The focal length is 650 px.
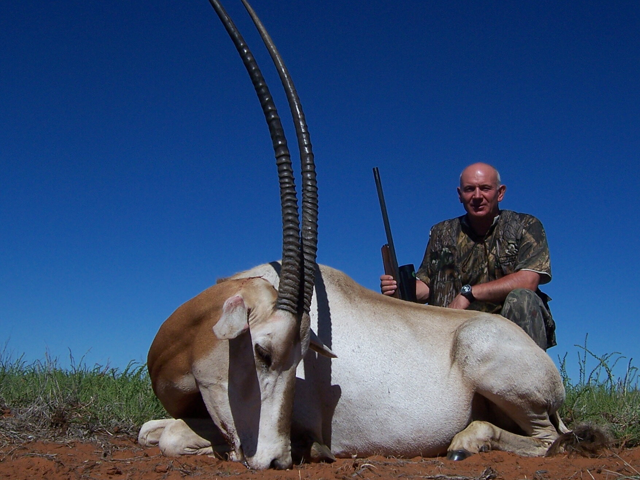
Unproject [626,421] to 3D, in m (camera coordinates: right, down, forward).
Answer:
(2.48, 1.47, 5.21)

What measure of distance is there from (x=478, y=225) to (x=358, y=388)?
3.17 meters

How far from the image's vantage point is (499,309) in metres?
6.41

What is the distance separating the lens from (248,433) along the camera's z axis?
153 inches

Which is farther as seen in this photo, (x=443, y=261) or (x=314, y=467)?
(x=443, y=261)

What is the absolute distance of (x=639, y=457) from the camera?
419 centimetres

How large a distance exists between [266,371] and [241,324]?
32 centimetres

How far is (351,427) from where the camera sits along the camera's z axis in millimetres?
4523

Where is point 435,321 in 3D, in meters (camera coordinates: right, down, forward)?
(0.89, 0.62, 4.97)

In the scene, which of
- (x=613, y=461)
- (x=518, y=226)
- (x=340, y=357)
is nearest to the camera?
(x=613, y=461)

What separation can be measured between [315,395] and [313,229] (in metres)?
1.14

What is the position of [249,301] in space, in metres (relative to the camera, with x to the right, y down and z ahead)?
(-0.45, 0.40, 4.17)

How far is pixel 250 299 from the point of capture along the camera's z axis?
4.18 metres

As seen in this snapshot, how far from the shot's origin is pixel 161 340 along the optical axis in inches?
182

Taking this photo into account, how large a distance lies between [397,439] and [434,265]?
10.1 feet

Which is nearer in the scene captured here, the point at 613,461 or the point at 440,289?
the point at 613,461

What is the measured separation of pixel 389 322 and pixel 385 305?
19cm

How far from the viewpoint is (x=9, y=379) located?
6.12 meters

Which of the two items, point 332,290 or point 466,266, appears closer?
point 332,290

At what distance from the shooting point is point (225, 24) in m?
4.74

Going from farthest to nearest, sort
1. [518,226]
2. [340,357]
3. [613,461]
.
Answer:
1. [518,226]
2. [340,357]
3. [613,461]

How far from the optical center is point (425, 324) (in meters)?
4.92

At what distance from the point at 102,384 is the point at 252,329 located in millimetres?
2950
